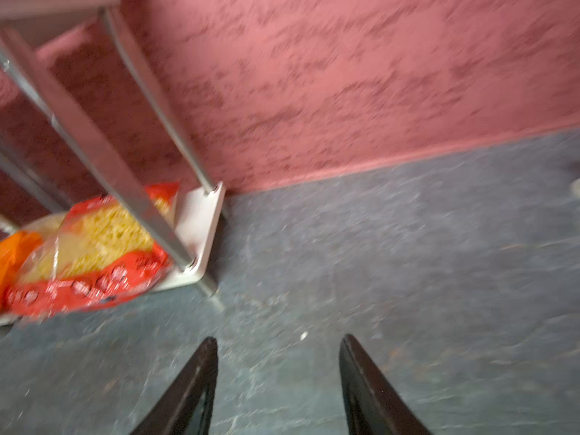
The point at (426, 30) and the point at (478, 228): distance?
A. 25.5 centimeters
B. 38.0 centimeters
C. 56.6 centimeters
A
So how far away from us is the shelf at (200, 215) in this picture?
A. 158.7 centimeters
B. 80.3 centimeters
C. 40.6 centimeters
C
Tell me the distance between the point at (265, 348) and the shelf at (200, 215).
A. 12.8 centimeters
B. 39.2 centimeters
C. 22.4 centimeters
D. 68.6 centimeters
C
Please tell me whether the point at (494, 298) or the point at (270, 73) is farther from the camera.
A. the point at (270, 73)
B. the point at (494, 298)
A
